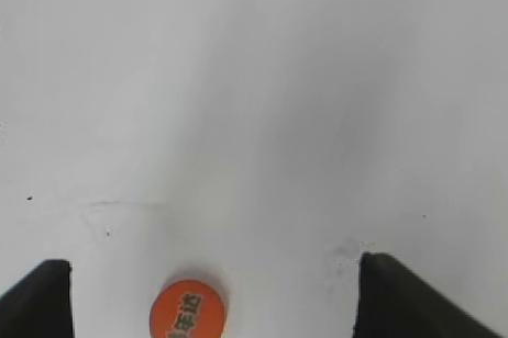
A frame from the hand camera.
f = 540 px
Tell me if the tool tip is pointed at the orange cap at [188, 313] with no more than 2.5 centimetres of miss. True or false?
false

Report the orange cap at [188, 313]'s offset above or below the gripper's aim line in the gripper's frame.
Shift 5.5 centimetres down.

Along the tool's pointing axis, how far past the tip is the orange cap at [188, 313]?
Looks like 6.6 centimetres.

